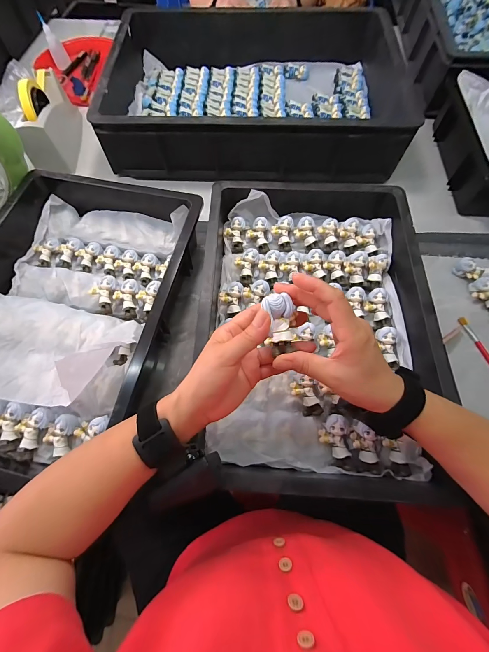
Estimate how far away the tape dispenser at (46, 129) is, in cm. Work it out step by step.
Endpoints: (50, 70), (48, 171)
Physical size ≈ 21.0 cm
Size in the image = sqrt((50 - 48)^2 + (171 - 70)^2) = 101 px
Focal length ≈ 280 px
Distance from the camera = focal length * physical size / size in the image = 280 * 21.0 / 101 = 58.2 cm
